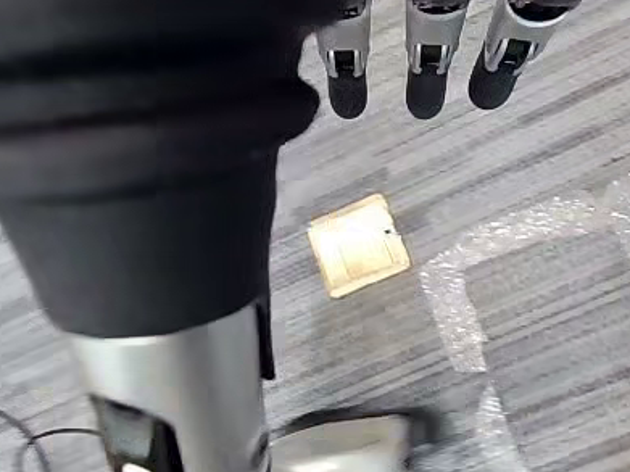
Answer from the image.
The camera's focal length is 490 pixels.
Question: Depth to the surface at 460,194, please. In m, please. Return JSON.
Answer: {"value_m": 0.596}

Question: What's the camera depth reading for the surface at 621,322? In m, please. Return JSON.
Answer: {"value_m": 0.518}

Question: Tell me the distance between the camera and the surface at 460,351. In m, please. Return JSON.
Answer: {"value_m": 0.569}

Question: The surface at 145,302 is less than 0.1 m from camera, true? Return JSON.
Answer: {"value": true}

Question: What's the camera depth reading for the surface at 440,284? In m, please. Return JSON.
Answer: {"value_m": 0.589}

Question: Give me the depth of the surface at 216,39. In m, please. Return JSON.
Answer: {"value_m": 0.047}

